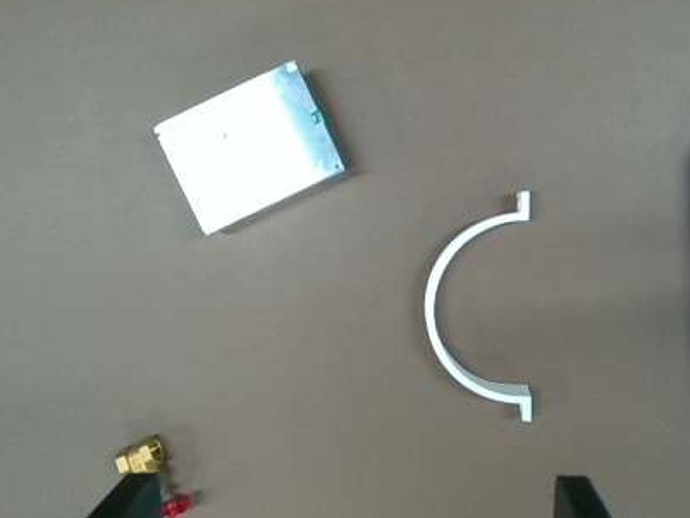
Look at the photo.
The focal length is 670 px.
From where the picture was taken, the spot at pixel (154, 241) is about 610 mm away.
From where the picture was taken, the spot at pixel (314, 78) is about 583 mm away.
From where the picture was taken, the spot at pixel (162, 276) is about 612 mm away.
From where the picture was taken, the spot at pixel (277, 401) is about 614 mm away.
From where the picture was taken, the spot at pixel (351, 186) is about 589 mm away.
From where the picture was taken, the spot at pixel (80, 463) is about 637 mm away.
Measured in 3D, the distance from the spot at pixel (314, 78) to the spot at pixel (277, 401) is 290 mm.
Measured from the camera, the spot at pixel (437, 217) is 584 mm away.
